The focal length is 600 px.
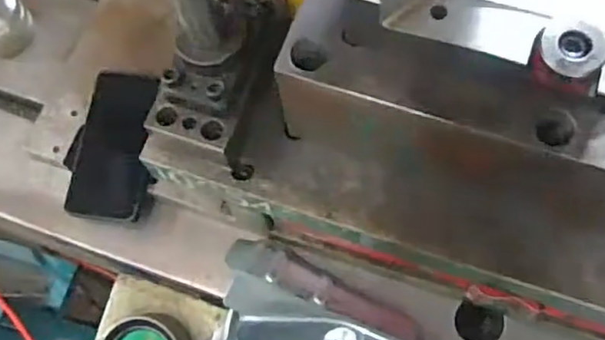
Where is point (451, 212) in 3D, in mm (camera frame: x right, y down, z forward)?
(124, 37, 484)

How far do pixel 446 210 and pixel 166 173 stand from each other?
247 mm

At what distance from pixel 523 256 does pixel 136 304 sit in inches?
15.37

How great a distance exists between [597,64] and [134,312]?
0.49 metres

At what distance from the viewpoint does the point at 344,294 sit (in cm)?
57.7

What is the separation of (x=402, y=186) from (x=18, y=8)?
49.2 cm

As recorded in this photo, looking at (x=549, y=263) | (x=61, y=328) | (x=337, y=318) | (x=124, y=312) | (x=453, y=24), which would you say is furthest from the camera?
(x=61, y=328)

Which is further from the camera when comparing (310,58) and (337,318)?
(337,318)

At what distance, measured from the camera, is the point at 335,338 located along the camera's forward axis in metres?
0.56

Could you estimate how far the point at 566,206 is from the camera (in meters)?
0.44

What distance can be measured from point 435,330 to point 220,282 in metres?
0.23

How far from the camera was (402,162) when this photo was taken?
0.50 metres

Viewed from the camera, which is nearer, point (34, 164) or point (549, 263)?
point (549, 263)

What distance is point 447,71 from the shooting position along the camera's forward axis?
17.47 inches

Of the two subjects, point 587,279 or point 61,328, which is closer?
point 587,279

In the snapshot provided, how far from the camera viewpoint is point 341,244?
59.0 cm

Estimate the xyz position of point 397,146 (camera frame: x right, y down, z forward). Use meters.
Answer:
(0.080, -0.017, 0.498)

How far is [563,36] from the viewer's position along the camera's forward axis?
39.2 cm

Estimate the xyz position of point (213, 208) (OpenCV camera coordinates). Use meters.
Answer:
(-0.090, 0.042, 0.613)

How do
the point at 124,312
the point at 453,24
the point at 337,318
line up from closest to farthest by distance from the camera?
the point at 453,24 < the point at 337,318 < the point at 124,312

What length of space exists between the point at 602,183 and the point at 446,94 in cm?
13.7

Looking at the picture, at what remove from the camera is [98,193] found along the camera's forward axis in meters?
0.63

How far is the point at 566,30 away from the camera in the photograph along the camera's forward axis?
1.307 feet
